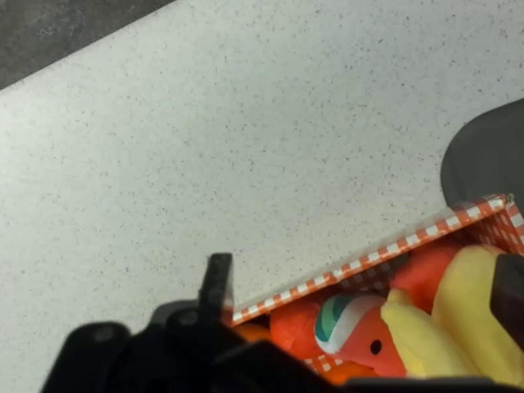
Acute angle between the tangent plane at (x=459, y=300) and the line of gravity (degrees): 51
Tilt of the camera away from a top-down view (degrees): 18
